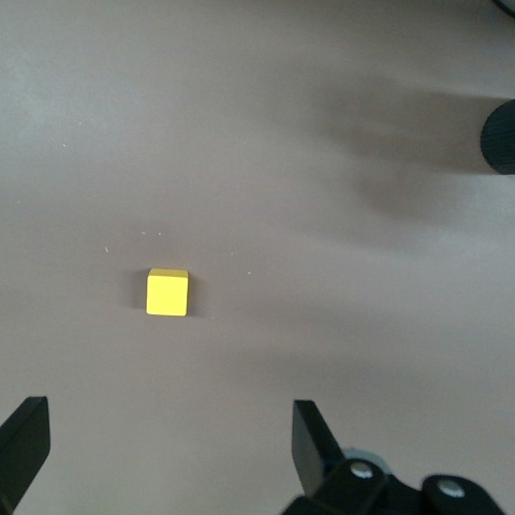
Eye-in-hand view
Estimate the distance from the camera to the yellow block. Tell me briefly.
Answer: The yellow block sits about 514mm away.
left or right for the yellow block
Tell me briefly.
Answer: Left, that's it.
